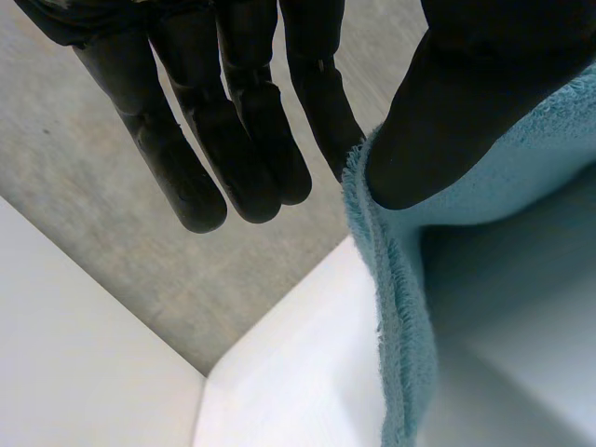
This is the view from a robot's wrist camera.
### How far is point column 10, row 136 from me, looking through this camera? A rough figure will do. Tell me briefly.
23 inches, roughly.

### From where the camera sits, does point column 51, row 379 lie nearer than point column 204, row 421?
yes

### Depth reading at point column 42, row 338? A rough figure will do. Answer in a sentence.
It's roughly 17 inches from the lens.

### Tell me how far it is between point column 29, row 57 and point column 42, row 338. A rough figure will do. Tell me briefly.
Best guess: 17 inches.

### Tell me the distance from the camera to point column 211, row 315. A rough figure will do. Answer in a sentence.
That's 26 inches.

